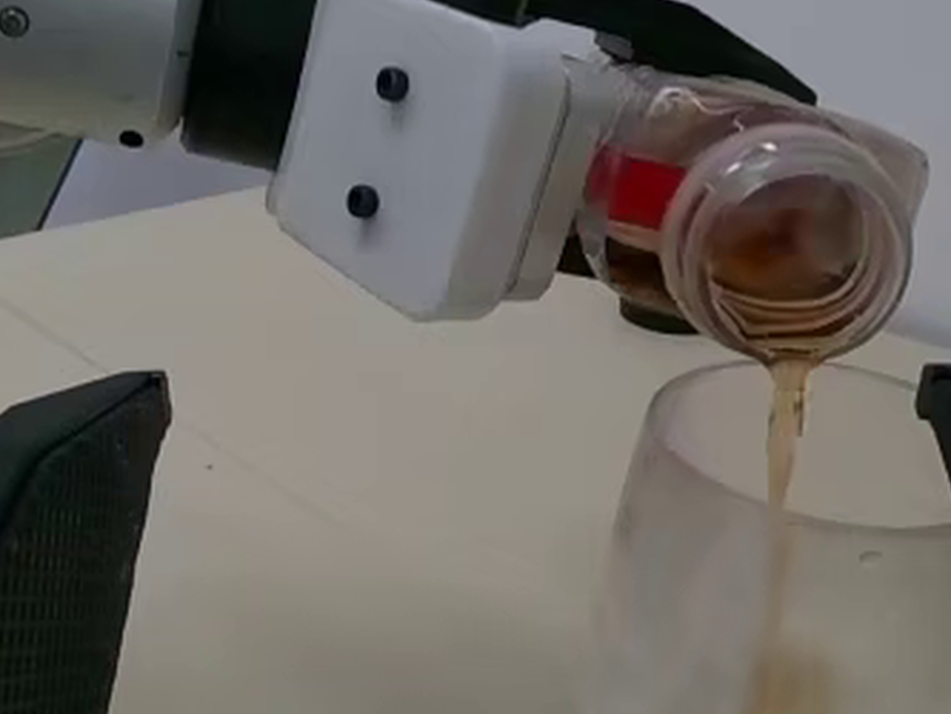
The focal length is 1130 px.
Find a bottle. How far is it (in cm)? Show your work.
Position in the image: (712, 244)
Endpoints: (586, 190), (909, 251)
Apparent size = sqrt((909 - 586)^2 + (251 - 190)^2) = 329 px
True size: about 5.7 cm
Distance from the camera = focal length * true size / apparent size = 1130 * 5.7 / 329 = 19.6 cm
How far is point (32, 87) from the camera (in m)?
0.221
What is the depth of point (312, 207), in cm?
20.7
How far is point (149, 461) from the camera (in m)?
0.096
